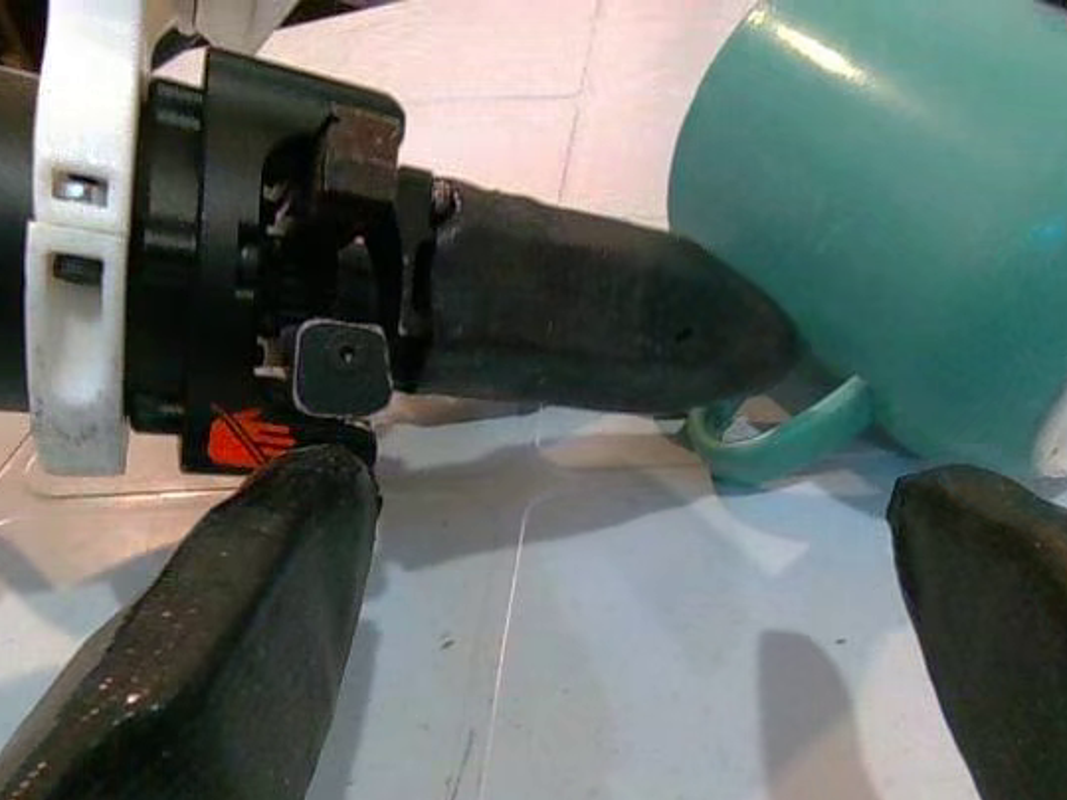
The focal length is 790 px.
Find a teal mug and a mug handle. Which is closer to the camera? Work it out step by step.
Teal mug: pixel (951, 179), depth ~ 12.3 cm
Mug handle: pixel (802, 440), depth ~ 15.3 cm
Depths: 12.3 < 15.3
Closer: teal mug
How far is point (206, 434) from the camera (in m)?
0.11
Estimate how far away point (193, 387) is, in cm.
10.3
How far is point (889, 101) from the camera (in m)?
0.13
